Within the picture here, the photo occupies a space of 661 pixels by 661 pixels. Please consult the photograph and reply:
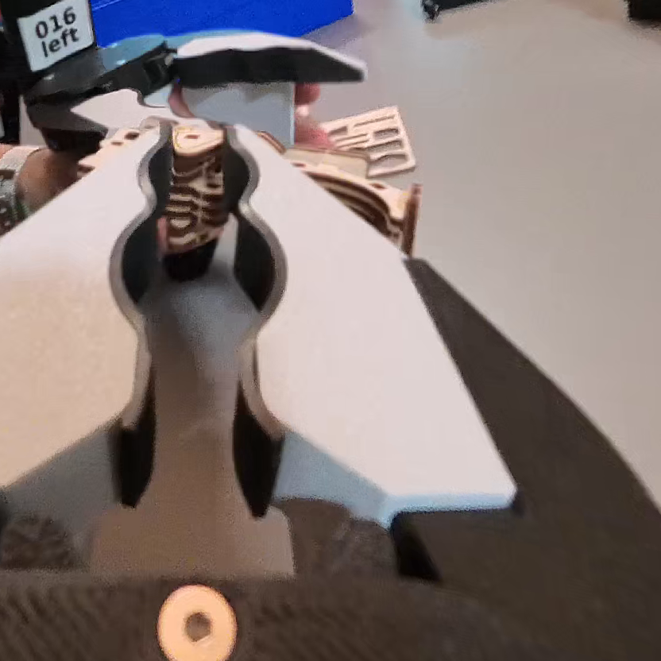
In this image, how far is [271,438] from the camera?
75 mm

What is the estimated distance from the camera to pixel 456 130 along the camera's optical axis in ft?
1.338

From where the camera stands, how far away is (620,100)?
392 mm

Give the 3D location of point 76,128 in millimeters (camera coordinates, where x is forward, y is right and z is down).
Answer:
(228, -100, -79)

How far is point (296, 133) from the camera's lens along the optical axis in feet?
1.048

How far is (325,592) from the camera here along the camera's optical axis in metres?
0.059

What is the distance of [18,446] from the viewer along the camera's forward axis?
66 mm

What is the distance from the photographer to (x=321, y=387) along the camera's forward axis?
0.079 m

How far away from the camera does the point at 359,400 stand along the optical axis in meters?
0.078

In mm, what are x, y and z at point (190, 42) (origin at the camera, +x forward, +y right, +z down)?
(276, -66, -136)

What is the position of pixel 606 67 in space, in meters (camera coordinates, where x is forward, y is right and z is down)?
(0.426, 0.173, -0.172)

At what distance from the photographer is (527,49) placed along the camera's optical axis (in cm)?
47.4
